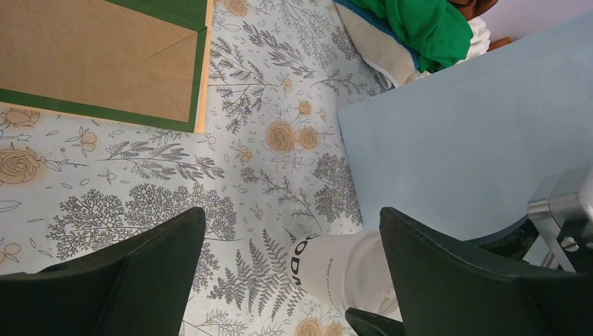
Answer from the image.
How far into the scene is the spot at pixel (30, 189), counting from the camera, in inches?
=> I'd estimate 9.0 inches.
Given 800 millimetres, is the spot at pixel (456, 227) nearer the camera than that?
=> Yes.
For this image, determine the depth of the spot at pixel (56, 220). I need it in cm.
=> It's roughly 23.6 centimetres from the lens.
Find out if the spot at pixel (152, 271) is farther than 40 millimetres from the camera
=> Yes.
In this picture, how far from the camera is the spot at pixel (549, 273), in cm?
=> Depth: 6.2 centimetres.
